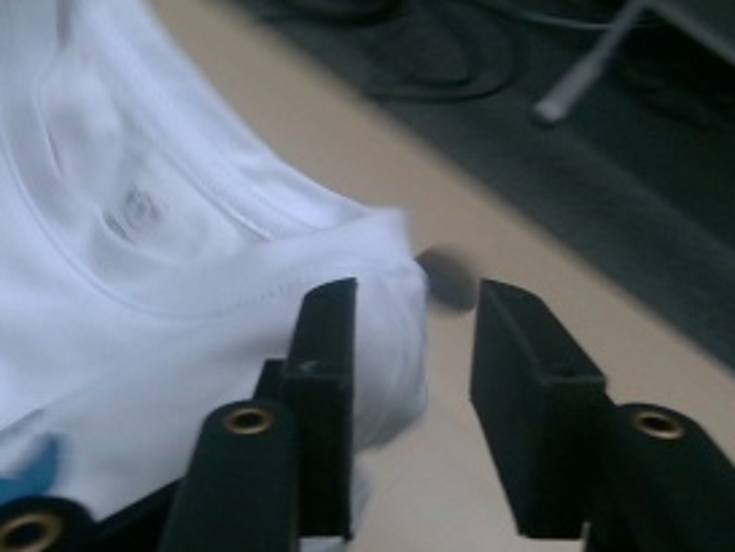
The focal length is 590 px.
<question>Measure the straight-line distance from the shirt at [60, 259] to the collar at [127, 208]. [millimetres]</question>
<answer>45</answer>
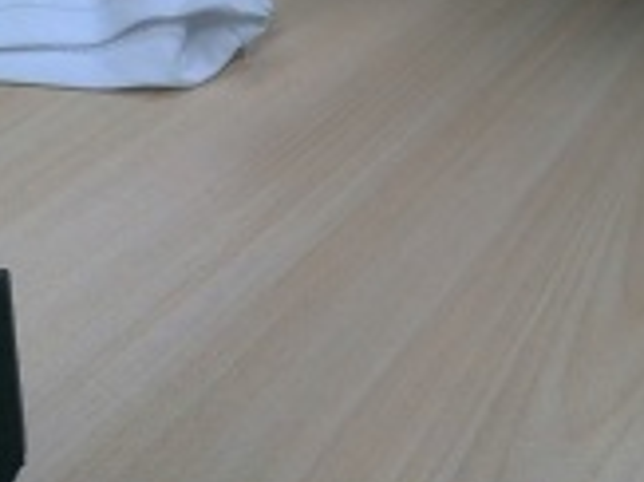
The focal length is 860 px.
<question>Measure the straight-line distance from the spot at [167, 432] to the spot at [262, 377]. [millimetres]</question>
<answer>23</answer>
